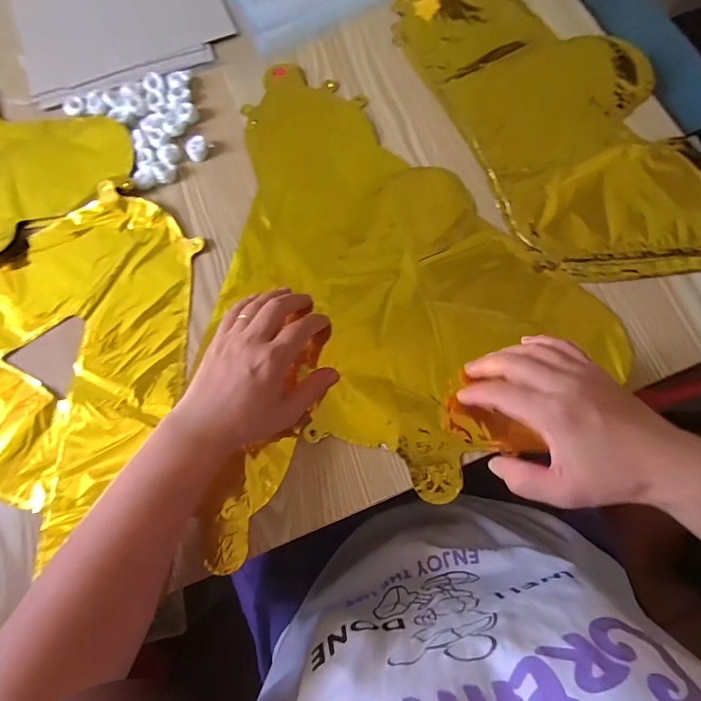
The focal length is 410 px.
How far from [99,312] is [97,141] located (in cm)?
19.1

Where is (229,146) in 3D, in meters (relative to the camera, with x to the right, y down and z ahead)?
(-0.125, -0.211, 0.424)

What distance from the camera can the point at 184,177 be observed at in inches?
16.45

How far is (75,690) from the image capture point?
9.09 inches

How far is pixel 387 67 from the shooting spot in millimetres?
447

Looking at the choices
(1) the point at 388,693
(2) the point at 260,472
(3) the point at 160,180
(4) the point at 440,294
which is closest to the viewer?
(1) the point at 388,693

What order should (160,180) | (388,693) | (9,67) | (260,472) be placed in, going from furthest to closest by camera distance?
(9,67) → (160,180) → (260,472) → (388,693)

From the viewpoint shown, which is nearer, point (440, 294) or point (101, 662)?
point (101, 662)

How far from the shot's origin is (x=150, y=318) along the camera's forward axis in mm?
376

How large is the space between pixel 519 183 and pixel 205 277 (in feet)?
1.029

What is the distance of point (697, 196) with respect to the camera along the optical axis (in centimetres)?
39.1

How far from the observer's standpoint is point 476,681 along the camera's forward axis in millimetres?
206

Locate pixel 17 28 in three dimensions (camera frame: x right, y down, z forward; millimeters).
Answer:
(-385, -372, 473)

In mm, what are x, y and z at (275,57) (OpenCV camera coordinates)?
(-84, -328, 457)

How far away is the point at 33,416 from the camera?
0.359 metres

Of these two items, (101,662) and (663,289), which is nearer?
(101,662)

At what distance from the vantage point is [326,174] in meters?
0.405

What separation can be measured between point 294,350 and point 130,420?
164mm

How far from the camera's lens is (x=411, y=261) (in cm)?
37.8

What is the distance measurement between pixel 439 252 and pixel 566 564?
27.7 centimetres

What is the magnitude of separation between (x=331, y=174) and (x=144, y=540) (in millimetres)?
349

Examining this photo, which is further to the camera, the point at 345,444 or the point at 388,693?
the point at 345,444

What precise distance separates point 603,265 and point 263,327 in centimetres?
30.9
